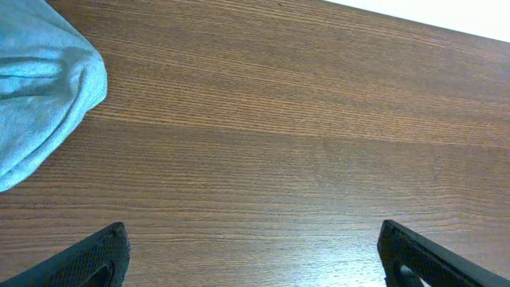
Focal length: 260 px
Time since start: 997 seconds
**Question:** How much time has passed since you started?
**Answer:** 997 seconds have passed since the start.

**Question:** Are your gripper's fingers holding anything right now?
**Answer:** No, there is nothing between the fingers.

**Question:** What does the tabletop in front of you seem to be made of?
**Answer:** It seems to be made of wood, or something with a wood-grain finish.

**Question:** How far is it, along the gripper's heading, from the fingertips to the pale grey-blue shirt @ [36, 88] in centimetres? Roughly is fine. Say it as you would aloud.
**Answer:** Thirteen centimetres

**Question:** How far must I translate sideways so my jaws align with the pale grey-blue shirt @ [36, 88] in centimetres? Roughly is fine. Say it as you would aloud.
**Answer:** Seventeen centimetres left

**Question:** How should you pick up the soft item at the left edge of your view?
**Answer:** Pinch a raised fold of it gently between your fingers and lift slowly so that it doesn't snag or drag.

